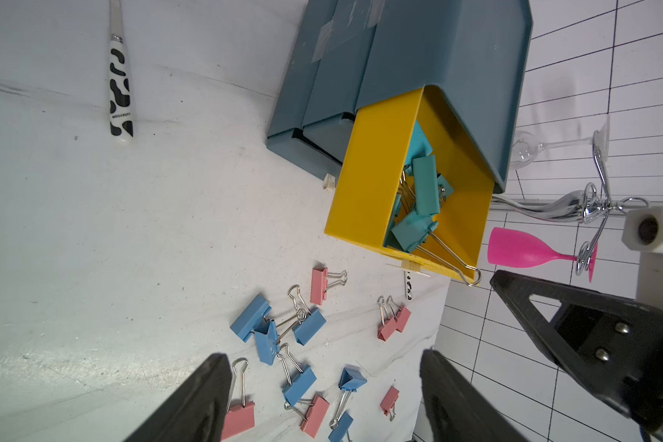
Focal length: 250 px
> Measured only along the gripper's pointing direction, how far away from the fingertips is the binder clips at 426,188?
5.4 inches.
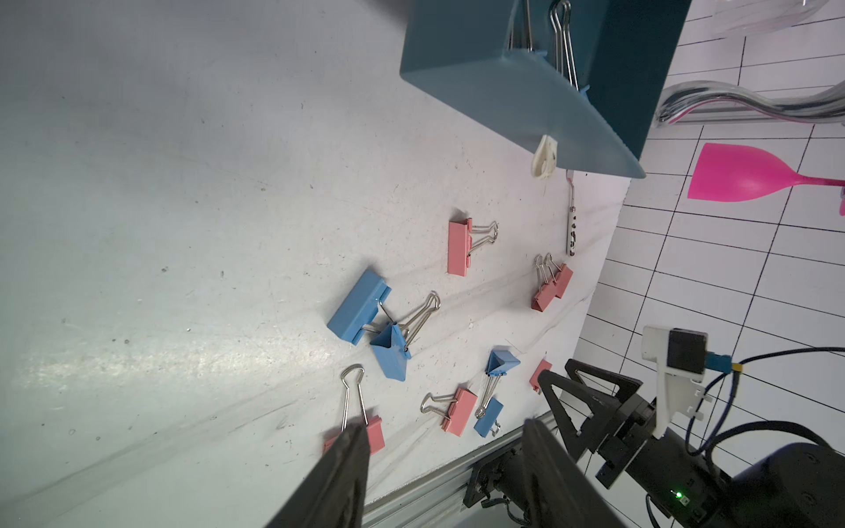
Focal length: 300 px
> Measured only along the gripper's pointing direction, how far away from the fingertips is the open drawer at 503,91?
3.0 inches.
